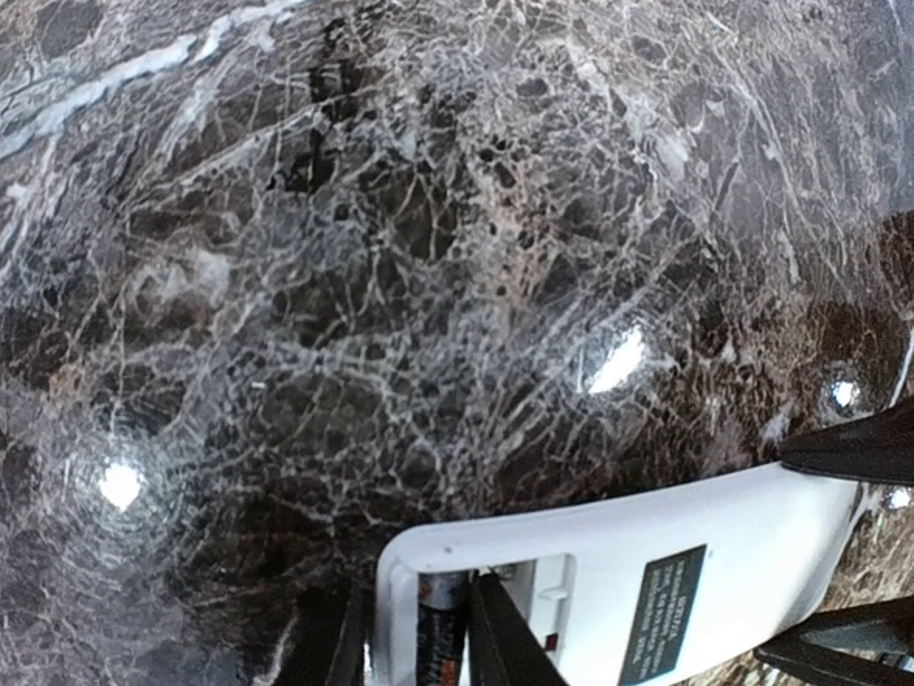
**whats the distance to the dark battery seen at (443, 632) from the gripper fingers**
0.4 in

